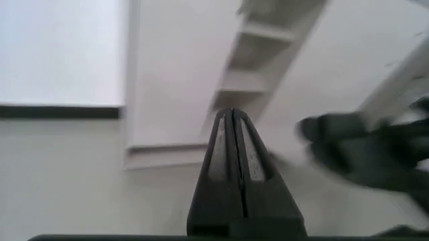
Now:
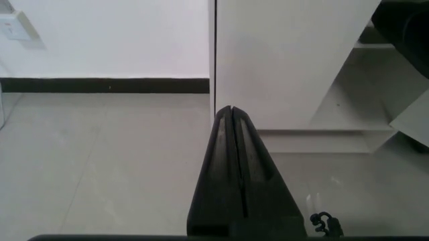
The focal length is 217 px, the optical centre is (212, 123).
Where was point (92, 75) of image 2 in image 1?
out of view
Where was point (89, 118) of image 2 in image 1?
out of view
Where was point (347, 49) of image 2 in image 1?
[218, 87]
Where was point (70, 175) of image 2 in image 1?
out of view
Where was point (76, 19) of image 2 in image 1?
out of view
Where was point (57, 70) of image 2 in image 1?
out of view
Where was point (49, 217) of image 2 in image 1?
out of view
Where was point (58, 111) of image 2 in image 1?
out of view
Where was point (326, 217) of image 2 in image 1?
hidden
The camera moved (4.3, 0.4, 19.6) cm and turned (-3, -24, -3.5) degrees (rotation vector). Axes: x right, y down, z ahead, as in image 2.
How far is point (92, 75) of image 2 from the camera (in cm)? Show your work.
In image 1: out of view, so can't triangulate
Depth ≈ 76.1 cm
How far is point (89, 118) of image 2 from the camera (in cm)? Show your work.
In image 1: out of view, so can't triangulate
Depth ≈ 75.1 cm
